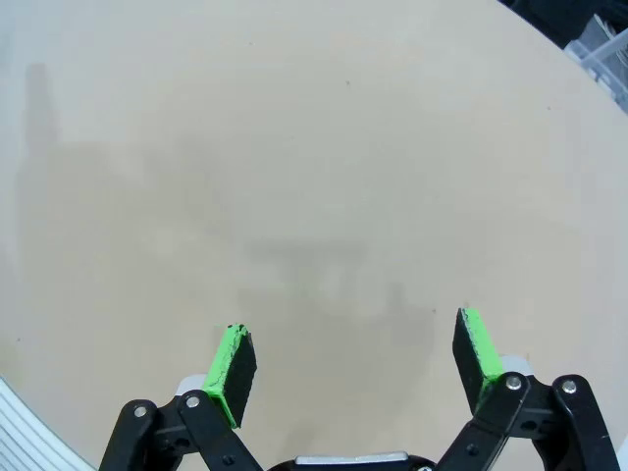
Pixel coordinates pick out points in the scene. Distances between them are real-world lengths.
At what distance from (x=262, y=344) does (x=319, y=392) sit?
6.0cm

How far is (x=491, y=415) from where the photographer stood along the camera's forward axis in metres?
0.078

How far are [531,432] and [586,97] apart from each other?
1.347 feet

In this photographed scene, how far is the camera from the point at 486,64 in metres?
0.311

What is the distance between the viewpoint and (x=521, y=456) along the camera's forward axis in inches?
10.31

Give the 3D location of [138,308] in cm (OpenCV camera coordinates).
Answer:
(-14.8, 5.5, 28.7)

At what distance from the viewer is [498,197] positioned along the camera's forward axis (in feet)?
0.966

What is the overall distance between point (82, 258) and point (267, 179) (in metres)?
0.192

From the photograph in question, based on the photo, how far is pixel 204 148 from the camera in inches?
12.12

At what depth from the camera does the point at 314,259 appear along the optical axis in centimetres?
29.2

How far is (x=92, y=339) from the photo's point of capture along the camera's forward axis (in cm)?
28.4

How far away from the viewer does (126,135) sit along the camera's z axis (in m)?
0.312

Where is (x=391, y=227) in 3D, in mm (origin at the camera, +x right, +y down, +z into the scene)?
(69, -16, 293)

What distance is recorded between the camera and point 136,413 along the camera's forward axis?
3.57 inches

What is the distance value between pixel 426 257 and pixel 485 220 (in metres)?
0.067

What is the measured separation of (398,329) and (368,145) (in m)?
0.159

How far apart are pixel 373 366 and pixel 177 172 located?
239mm

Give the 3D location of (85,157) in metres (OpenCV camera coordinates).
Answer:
(-0.227, -0.090, 0.310)
